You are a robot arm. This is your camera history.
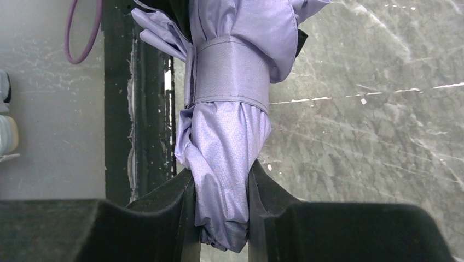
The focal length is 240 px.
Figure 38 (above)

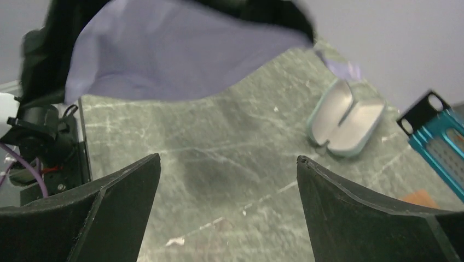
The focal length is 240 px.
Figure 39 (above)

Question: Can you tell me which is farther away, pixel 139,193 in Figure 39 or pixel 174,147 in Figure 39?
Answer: pixel 174,147 in Figure 39

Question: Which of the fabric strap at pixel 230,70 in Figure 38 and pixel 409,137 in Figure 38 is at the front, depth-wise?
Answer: fabric strap at pixel 230,70 in Figure 38

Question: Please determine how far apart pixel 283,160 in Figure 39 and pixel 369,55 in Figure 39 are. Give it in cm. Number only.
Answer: 36.5

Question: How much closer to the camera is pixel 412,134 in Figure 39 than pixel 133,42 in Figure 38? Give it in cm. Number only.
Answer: 17.4

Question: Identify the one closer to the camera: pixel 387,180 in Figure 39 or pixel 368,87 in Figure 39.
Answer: pixel 387,180 in Figure 39

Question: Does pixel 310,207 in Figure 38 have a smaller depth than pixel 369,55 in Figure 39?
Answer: Yes.

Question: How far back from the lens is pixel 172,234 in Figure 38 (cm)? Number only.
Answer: 6.2

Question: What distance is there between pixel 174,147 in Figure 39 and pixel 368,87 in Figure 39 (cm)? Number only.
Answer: 51.6

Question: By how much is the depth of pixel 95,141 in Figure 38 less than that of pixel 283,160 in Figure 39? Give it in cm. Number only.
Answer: 13.2

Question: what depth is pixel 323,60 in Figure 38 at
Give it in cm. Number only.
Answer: 30.8

